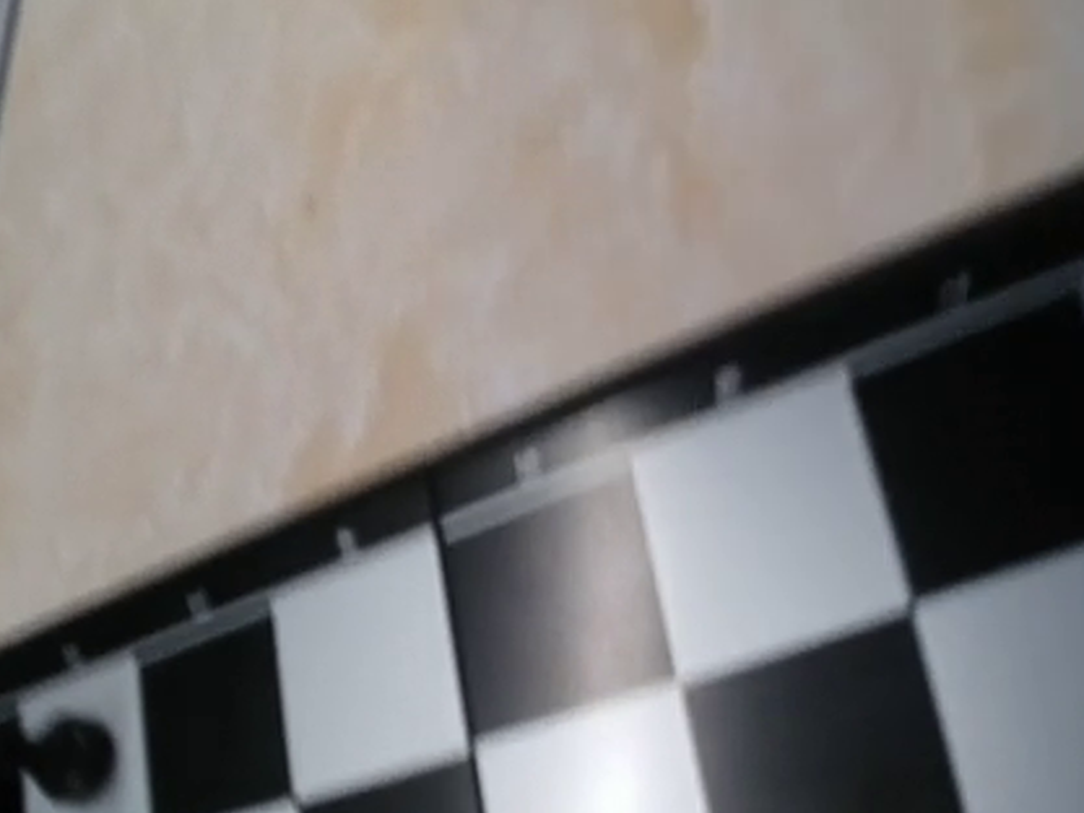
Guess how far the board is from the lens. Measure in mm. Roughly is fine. 154mm
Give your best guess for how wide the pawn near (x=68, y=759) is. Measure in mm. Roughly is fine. 15mm
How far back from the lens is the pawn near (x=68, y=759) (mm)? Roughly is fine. 212mm
